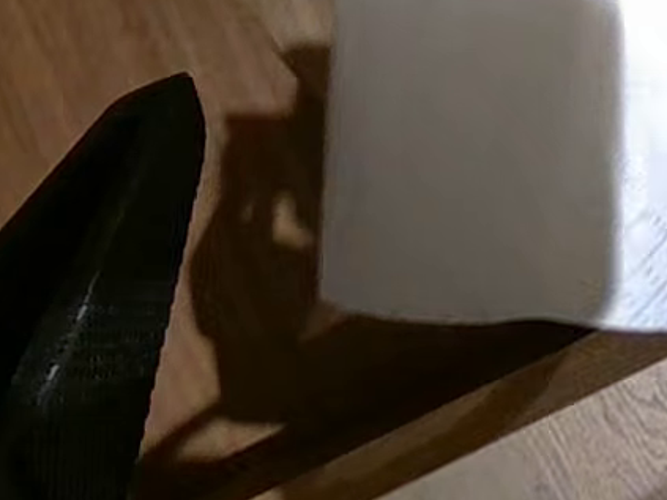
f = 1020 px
Seen from the camera, the spot at pixel <434, 434> lies at a depth of 22.5 cm.
The spot at pixel <224, 391> has a depth from the camera of 31.1 cm.
A straight line from the spot at pixel <205, 361> to the spot at pixel <300, 35> would be 13.5 cm long.
Comparing the spot at pixel <300, 35> and the spot at pixel <390, 350>, the more distant object is the spot at pixel <390, 350>.
A string stretched from the spot at pixel <224, 391> to the spot at pixel <338, 335> would measure 3.8 cm.
Taking depth into account, the spot at pixel <259, 344> and the spot at pixel <390, 350> are 4.0 cm apart.
The spot at pixel <205, 361> is at a depth of 31.2 cm.
The spot at pixel <338, 335> sits 30.1 cm from the camera.
